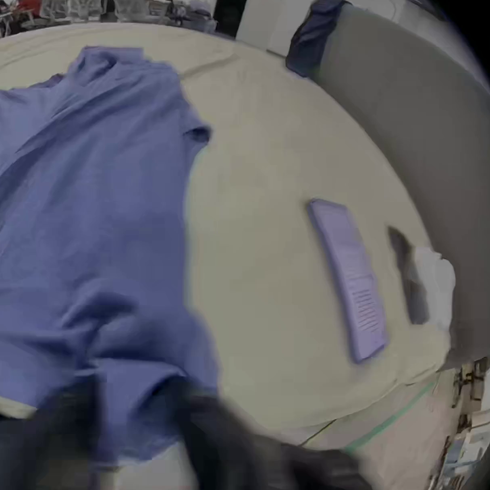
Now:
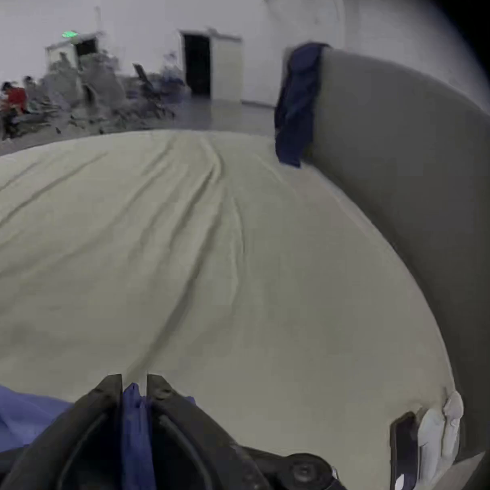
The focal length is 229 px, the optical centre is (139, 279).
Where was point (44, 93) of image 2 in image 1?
[61, 3]
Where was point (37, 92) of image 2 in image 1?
[53, 1]
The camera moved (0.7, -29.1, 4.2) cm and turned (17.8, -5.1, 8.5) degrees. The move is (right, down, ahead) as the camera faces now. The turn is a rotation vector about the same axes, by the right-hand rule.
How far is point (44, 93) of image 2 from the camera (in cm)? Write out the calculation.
Match in image 1: (61, 3)
Lens distortion: too large to triangulate
Depth ≈ 351.6 cm
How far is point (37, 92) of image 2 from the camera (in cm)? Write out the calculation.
Match in image 1: (53, 1)
Lens distortion: too large to triangulate
Depth ≈ 322.6 cm
